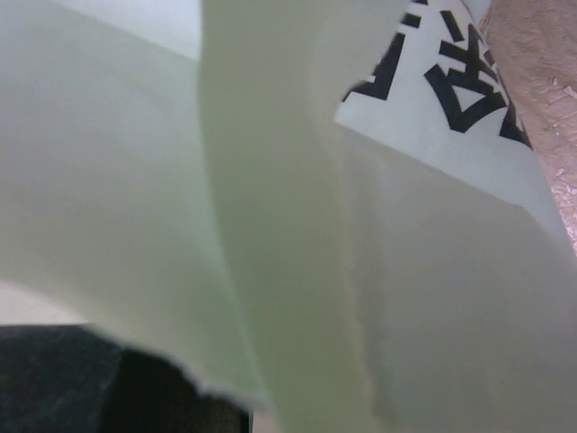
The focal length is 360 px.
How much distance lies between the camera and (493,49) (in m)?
0.158

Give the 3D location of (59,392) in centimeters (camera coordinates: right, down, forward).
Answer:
(-2.1, 1.5, 3.1)

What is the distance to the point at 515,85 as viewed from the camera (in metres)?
0.159

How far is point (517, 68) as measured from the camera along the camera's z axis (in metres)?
0.156

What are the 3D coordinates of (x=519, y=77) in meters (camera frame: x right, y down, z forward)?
(0.101, -0.065, 0.157)

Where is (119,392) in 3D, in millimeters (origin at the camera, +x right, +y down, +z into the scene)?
(-17, 16, 33)

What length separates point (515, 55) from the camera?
155mm

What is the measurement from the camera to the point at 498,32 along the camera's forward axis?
15.5 cm

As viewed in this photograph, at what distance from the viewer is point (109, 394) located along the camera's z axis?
3.2 centimetres

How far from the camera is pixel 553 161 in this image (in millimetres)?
164

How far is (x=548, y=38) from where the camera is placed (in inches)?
5.77

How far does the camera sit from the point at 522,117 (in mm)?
164
